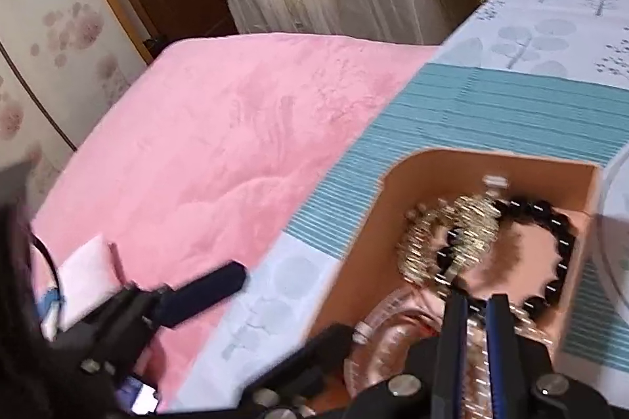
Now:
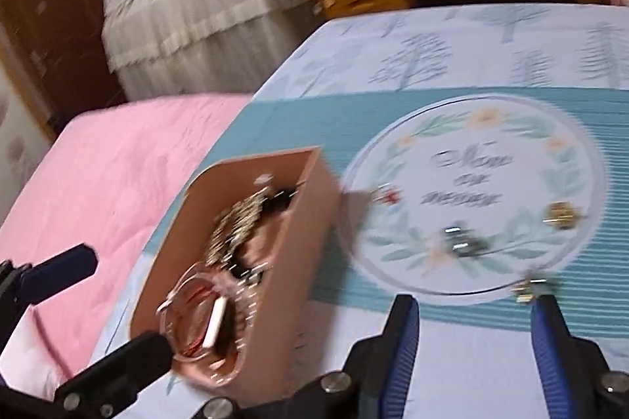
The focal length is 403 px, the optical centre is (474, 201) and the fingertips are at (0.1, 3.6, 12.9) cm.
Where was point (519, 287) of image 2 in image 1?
out of view
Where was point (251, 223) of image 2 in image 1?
[487, 241]
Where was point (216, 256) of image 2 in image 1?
[425, 271]
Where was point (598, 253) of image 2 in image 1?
out of view
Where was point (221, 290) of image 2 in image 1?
[437, 319]
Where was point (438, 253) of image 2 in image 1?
out of view
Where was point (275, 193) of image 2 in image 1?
[508, 200]
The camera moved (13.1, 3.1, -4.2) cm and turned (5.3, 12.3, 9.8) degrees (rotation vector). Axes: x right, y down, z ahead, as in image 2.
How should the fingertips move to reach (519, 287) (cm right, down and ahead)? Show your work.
In image 1: out of view, so can't triangulate
Estimated depth ≈ 23.3 cm
Right of the camera ≈ 2.7 cm
Down from the camera ≈ 5.1 cm
From the fingertips = (right, down, depth) − fingertips = (2.7, 5.1, 23.3) − (0.1, 3.6, 12.9) = (2.6, 1.5, 10.4) cm
Between the fingers? no
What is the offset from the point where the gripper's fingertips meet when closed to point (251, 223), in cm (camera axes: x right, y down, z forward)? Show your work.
In image 1: (487, 241)
Lens distortion: too large to triangulate
Estimated depth ≈ 26.9 cm
Right of the camera ≈ -16.8 cm
Down from the camera ≈ 1.7 cm
From the fingertips = (right, down, depth) − fingertips = (-16.8, 1.7, 26.9) − (0.1, 3.6, 12.9) = (-16.9, -1.9, 14.0) cm
Between the fingers? no
